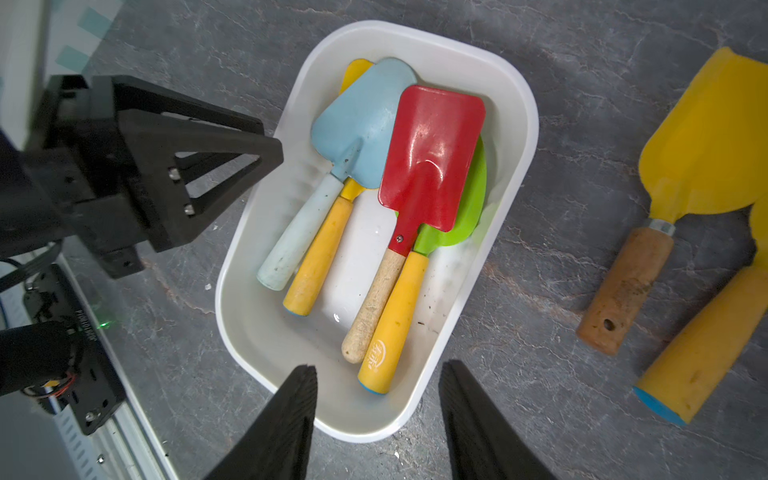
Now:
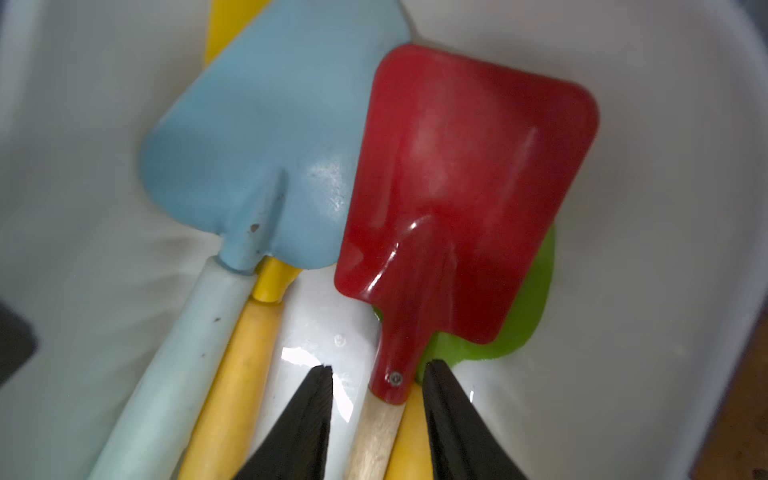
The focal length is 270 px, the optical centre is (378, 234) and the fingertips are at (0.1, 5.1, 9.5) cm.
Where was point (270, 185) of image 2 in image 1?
[355, 144]
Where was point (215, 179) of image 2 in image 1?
[334, 138]
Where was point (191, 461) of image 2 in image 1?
[305, 263]
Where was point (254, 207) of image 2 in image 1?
[347, 152]
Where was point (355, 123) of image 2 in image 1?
[392, 119]
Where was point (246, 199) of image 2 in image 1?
[345, 149]
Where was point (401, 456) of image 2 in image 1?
[397, 282]
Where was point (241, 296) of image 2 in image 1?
[337, 190]
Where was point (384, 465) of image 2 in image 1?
[390, 284]
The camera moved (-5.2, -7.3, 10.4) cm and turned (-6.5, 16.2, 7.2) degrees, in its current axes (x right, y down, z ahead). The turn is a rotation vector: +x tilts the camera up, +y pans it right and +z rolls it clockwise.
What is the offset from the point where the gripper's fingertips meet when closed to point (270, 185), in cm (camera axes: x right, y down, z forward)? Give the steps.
In image 1: (355, 144)
Lens distortion: small, but non-square pixels can throw off triangulation
Depth by eye: about 10.0 cm
Right of the camera = (x - centre x) * depth / focal length = (270 - 378) * 10.0 / 270 = -4.0 cm
Down from the camera = (y - centre y) * depth / focal length = (185 - 234) * 10.0 / 270 = -1.8 cm
From the fingertips = (right, down, depth) - fingertips = (-4.0, -1.8, 10.0) - (0.1, 5.1, 9.5) = (-4.1, -6.9, 0.5) cm
Would closing now pinch that exact spot? no
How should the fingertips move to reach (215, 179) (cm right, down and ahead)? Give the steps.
In image 1: (334, 138)
Lens distortion: small, but non-square pixels can throw off triangulation
Depth by eye: about 9.5 cm
Right of the camera: about -5.8 cm
Down from the camera: about -1.8 cm
From the fingertips = (right, down, depth) - fingertips = (-5.8, -1.8, 9.5) - (0.1, 5.1, 9.5) = (-5.9, -6.9, 0.0) cm
Would closing now pinch that exact spot? no
